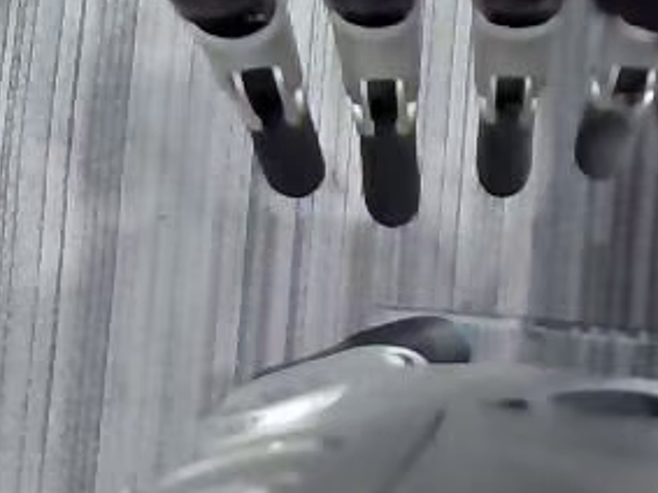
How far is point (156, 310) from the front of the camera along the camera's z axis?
1.940 ft

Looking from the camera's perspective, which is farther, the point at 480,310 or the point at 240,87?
the point at 480,310

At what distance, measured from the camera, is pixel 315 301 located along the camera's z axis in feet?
1.905

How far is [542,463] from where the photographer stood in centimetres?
7.5

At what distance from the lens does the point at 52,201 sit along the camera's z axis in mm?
616

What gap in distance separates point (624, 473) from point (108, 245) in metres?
0.559

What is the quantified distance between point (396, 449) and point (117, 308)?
20.54 inches

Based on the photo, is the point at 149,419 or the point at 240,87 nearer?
the point at 240,87

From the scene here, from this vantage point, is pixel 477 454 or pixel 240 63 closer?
pixel 477 454

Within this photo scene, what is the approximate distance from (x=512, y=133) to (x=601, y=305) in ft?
1.429

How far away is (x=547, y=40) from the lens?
0.437 ft

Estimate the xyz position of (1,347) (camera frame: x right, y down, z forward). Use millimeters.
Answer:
(-249, 81, 597)

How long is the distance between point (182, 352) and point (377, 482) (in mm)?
512

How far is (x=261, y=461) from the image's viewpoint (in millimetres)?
122

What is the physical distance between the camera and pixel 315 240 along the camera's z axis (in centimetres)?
59.1

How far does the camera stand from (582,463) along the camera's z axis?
8.0 cm

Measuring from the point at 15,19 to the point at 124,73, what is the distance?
0.097 meters

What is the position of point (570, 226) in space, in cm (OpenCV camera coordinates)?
(20.4, -1.8, 57.1)

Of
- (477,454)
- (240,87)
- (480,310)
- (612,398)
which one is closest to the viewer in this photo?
(477,454)

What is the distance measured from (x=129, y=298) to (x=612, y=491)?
54.5cm

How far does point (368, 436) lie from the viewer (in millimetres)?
116

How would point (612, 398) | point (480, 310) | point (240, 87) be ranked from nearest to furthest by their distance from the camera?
point (612, 398) → point (240, 87) → point (480, 310)

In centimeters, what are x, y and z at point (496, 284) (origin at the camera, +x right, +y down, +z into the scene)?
(13.9, 3.1, 56.7)
